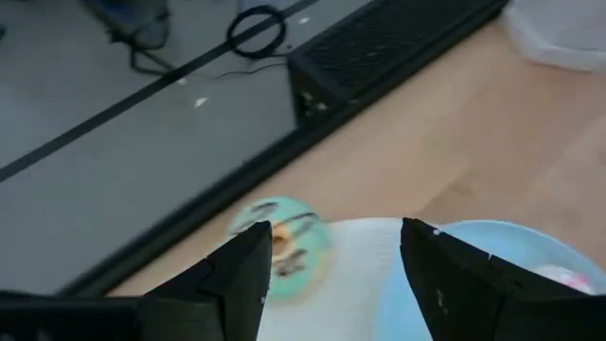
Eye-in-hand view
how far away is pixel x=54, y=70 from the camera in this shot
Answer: About 1.43 m from the camera.
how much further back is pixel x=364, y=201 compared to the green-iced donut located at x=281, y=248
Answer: Something like 0.05 m.
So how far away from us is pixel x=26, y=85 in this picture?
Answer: Roughly 1.40 m.
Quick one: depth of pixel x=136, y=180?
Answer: Looks like 1.15 m.
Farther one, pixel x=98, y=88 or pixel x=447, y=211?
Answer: It would be pixel x=98, y=88.
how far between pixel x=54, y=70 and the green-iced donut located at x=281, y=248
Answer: Just about 1.76 m.
